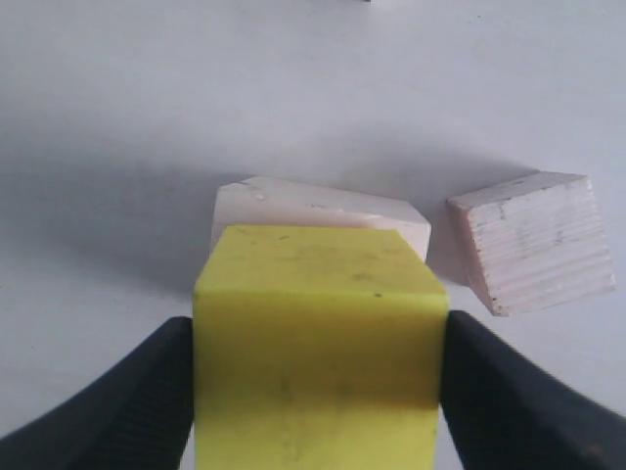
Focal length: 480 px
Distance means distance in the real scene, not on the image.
What is the distance between the point at <564, 430> and the point at <266, 276>, measured point to point?

6.7 cm.

Give the 3D distance separating the point at <230, 129> and the point at <271, 260>.

14.6 cm.

I need the actual distance from the point at <16, 128> to the point at <515, 310>, not the on-screen one.

27.2 cm.

Does the point at <230, 129> sit beyond the 60 cm mark from the camera? True or false?

False.

What's the camera's distance to the point at <266, 276>?

11.4 cm.

What's the distance to the point at <271, 260> from the camera position?

12.6 cm.

